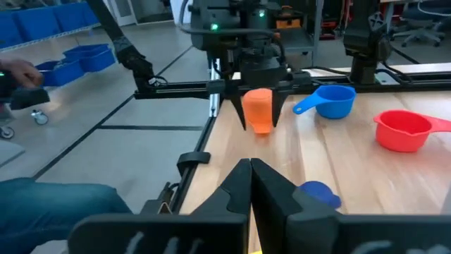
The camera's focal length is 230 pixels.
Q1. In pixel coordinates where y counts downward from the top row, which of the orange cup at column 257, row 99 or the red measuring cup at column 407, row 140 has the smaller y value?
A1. the orange cup

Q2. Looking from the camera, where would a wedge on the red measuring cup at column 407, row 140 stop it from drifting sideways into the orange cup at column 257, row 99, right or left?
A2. left

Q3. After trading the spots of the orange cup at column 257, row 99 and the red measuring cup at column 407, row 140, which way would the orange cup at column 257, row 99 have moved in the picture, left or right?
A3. right

